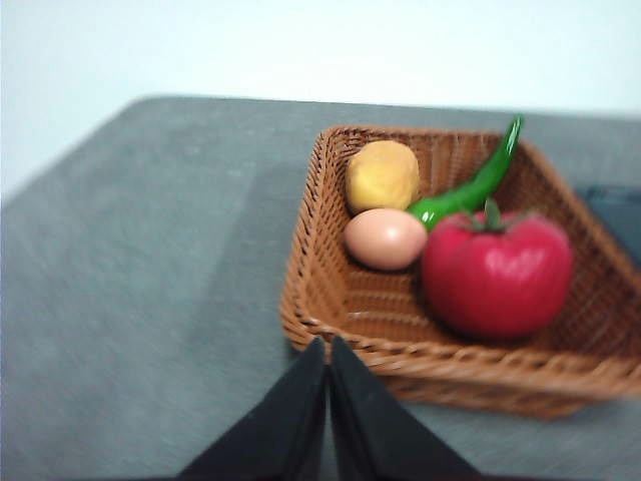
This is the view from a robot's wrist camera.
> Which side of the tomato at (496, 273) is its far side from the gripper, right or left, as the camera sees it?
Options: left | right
right
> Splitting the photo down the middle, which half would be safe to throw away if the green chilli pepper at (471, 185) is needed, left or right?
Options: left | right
left
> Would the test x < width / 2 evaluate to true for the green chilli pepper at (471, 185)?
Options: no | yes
no
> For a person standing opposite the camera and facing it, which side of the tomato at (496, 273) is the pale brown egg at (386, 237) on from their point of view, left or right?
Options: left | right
right
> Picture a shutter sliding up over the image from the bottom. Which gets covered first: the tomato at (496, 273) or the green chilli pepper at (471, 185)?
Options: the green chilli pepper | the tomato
the tomato
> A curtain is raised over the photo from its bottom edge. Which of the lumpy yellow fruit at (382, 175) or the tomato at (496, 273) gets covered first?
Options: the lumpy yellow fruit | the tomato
the tomato
